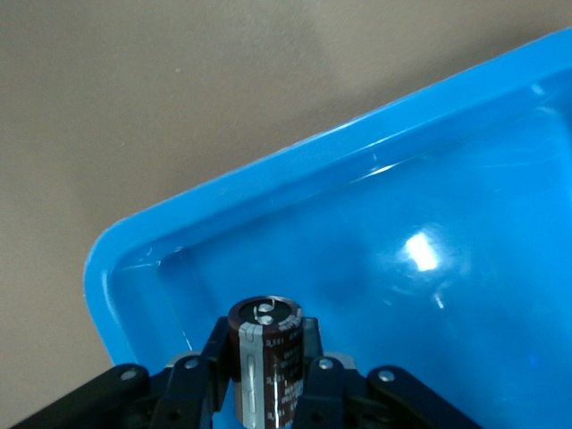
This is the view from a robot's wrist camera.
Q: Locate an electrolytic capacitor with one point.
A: <273, 344>
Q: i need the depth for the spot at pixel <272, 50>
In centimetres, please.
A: 17.0
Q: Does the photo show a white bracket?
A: No.
